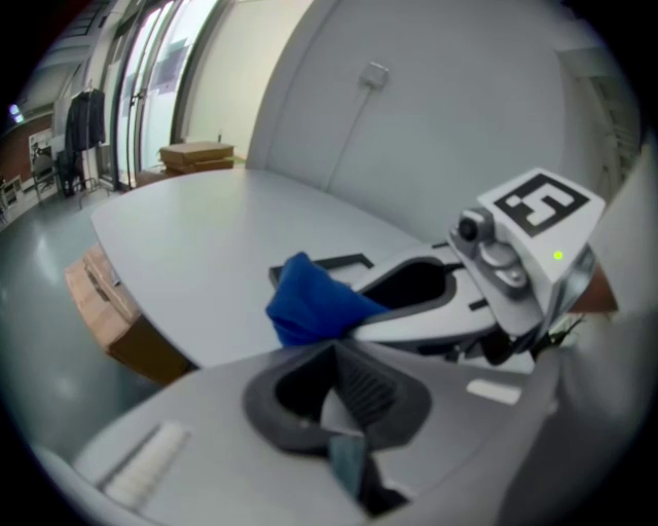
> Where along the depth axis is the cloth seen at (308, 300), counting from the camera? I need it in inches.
3.5 inches.
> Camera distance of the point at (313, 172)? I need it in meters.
Looks like 0.570 meters.
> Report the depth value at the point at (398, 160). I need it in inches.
Estimated at 19.5 inches.
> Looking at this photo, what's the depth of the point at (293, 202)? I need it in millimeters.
363 millimeters, roughly.
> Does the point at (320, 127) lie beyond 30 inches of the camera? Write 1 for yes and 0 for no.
0
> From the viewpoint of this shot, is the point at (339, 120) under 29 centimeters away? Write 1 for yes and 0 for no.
0
